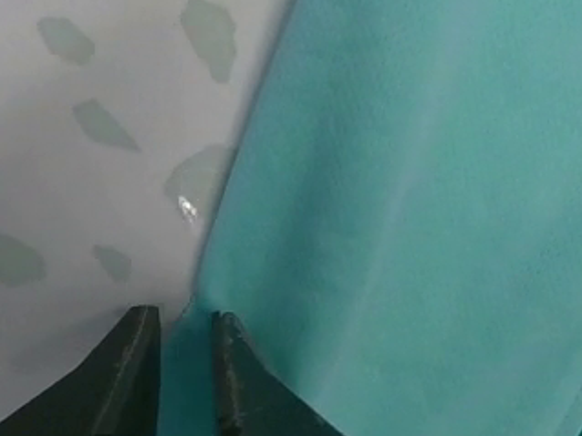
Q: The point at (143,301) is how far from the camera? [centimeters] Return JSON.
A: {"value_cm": 14.9}
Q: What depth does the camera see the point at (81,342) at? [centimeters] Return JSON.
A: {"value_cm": 14.8}
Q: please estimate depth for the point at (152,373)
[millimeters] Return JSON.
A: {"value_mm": 123}
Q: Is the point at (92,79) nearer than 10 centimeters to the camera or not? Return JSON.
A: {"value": false}
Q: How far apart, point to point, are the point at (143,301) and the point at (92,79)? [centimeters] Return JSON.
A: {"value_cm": 4.8}
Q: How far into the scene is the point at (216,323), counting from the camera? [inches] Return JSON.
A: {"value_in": 5.3}
